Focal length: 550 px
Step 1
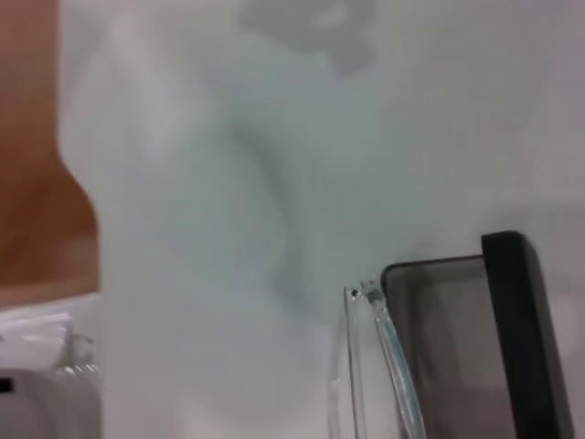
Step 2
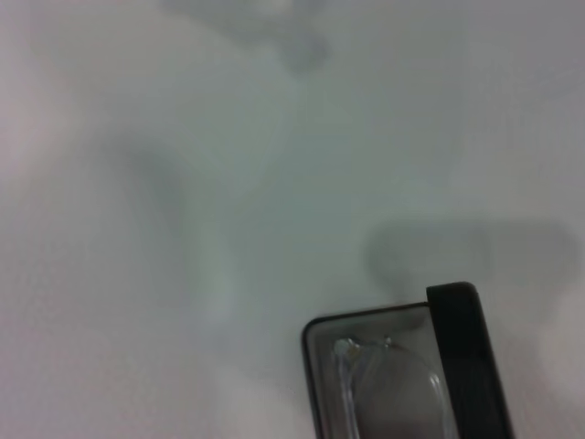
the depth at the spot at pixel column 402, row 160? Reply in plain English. 31.1cm, roughly.
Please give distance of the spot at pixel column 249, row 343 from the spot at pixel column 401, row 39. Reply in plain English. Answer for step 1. approx 22.6cm
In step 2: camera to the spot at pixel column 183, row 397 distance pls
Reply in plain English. The spot at pixel column 183, row 397 sits about 26.2cm away.
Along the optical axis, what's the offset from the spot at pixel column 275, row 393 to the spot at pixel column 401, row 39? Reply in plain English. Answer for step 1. It's 5.8cm deeper.
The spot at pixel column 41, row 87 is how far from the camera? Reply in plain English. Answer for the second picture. Looks like 29.7cm.
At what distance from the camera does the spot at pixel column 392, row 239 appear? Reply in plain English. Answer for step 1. Around 34.1cm.
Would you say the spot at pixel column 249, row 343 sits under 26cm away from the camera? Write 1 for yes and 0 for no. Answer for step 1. 0
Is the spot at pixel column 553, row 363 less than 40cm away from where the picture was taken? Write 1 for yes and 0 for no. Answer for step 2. 1
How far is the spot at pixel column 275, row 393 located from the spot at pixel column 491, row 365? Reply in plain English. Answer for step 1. It's about 12.5cm.
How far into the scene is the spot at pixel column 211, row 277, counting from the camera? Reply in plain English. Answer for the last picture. 28.0cm.
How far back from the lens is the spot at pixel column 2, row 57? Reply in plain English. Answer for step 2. Depth: 29.9cm.
